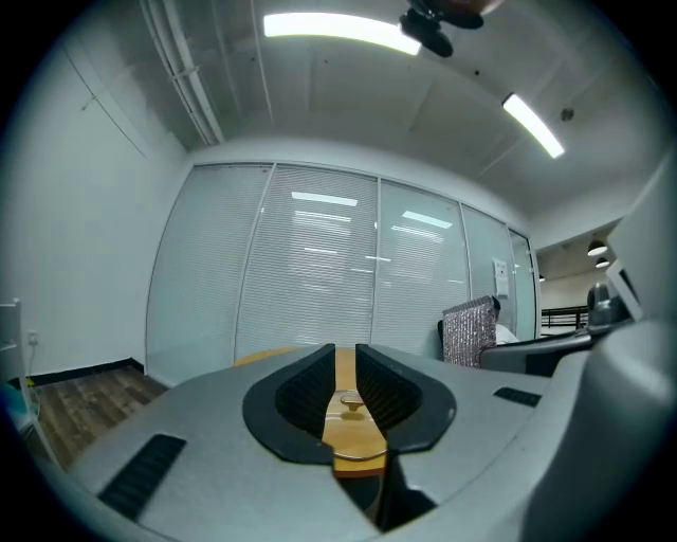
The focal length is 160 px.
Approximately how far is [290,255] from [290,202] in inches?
18.41

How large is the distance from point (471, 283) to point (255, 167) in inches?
93.81

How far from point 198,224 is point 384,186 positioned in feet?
5.764

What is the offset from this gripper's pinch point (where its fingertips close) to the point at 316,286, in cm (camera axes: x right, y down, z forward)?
(-18.6, 7.2, 105.5)

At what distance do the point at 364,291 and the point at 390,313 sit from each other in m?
0.271

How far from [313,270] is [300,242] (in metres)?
0.240

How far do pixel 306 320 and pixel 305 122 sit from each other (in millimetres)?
2114

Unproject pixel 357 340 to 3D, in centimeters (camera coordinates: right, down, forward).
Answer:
(11.9, 52.6, 111.9)

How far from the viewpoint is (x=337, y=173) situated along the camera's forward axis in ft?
4.467

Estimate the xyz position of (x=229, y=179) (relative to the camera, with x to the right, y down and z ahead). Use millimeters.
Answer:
(-1080, -871, 1234)

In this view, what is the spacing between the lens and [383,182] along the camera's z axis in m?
1.394

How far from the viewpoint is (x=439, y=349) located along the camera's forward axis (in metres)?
1.141

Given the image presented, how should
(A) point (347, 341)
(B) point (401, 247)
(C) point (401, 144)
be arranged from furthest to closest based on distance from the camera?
(C) point (401, 144), (B) point (401, 247), (A) point (347, 341)

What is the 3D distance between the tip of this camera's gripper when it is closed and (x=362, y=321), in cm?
110.3

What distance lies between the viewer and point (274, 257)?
116.6 cm

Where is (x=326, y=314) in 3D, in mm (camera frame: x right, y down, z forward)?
(-106, 333, 1135)

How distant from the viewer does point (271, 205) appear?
1.234 meters

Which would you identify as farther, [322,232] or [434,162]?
[434,162]

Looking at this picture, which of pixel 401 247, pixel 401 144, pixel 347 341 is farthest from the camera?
pixel 401 144

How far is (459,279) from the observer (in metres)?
1.298

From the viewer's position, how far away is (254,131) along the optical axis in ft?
4.428

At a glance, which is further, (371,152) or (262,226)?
(371,152)

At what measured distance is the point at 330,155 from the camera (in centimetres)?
137.2

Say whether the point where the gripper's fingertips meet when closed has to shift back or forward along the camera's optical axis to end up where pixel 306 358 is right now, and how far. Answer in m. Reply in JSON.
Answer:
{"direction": "back", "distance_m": 0.025}

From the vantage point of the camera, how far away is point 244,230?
1174 millimetres

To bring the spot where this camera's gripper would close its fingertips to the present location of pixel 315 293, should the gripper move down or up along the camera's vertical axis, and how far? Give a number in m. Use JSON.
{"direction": "down", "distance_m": 0.126}

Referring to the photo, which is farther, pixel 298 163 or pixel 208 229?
pixel 298 163
